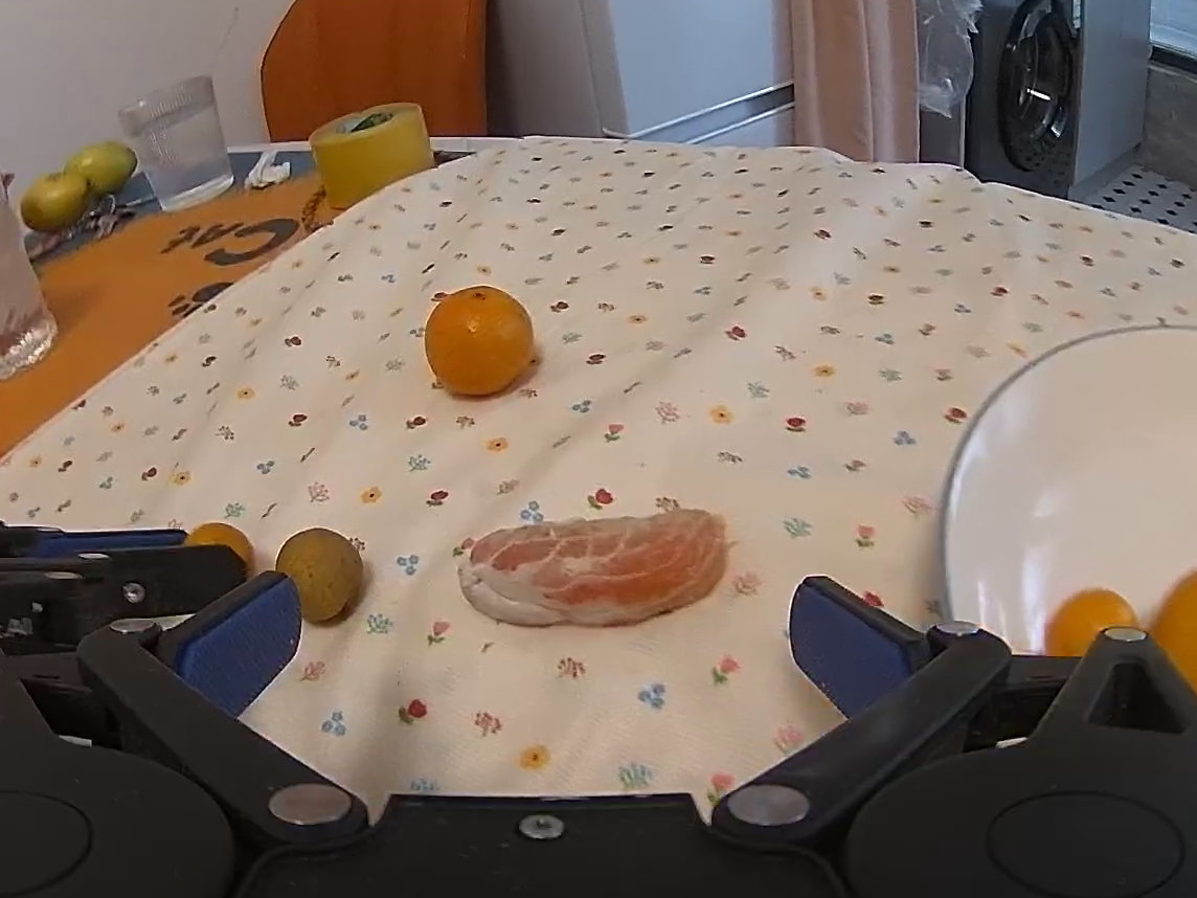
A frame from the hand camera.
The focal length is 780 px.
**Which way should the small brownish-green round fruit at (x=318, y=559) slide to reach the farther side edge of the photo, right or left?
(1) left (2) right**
(2) right

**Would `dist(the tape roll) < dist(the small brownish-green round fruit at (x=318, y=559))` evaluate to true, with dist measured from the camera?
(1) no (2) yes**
(1) no

